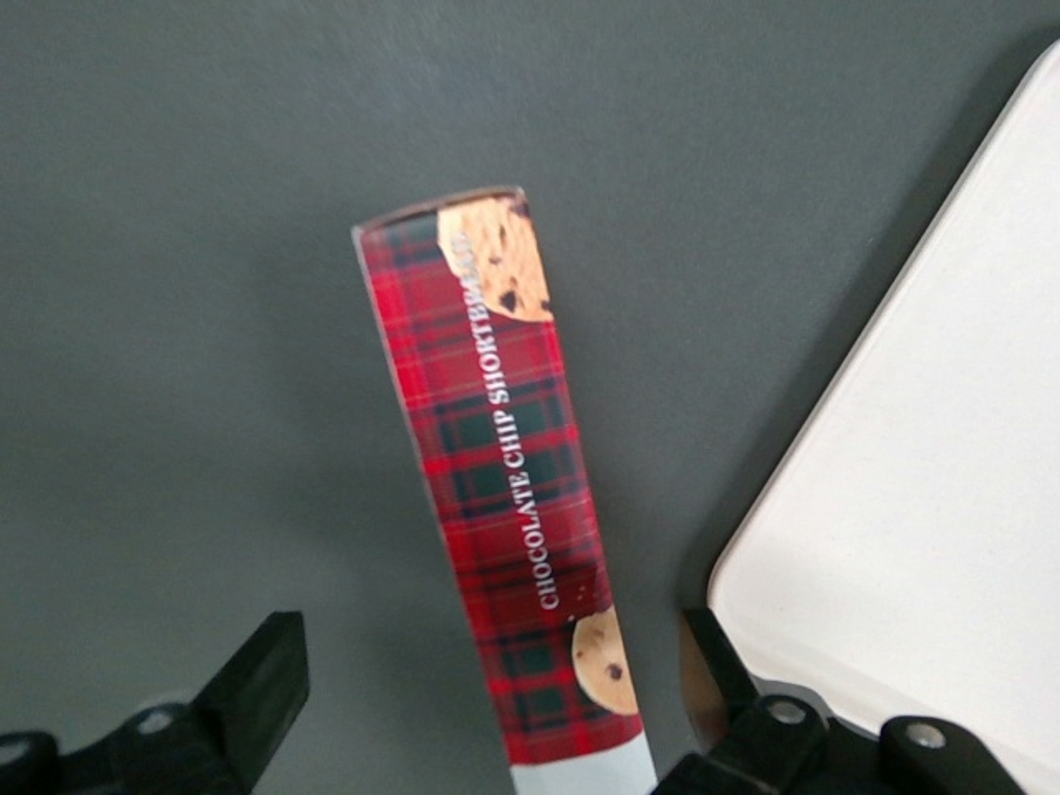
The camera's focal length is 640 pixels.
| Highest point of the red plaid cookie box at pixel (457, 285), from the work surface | 0.088 metres |
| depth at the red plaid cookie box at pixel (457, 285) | 0.143 metres |
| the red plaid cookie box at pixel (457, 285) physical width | 0.037 metres |
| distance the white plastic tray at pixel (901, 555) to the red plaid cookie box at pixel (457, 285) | 0.217 metres |
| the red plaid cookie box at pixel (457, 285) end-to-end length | 0.143 metres |
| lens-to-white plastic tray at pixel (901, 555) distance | 0.256 metres |
